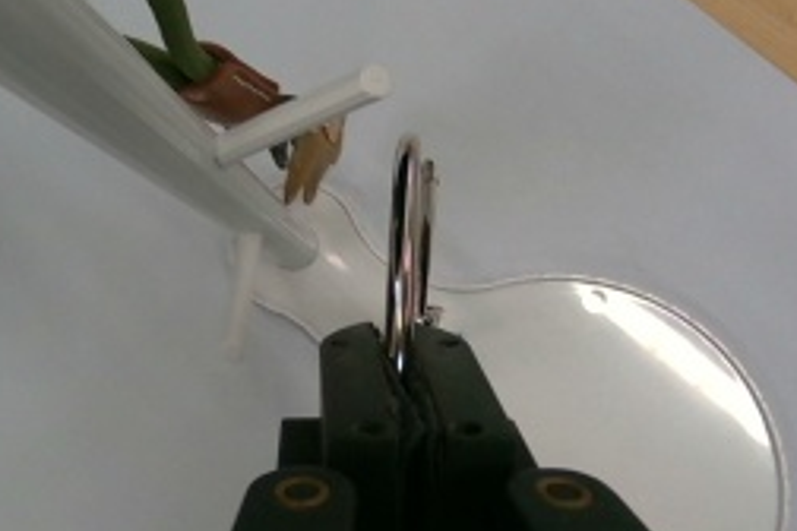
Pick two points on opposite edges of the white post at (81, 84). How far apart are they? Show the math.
True size ≈ 1.9 cm
Endpoints: (60, 118), (115, 33)
Size in pixels = √((115 − 60)² + (118 − 33)²) = 101 px
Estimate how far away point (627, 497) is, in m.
0.266
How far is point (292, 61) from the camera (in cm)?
31.1
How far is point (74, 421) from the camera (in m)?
0.324
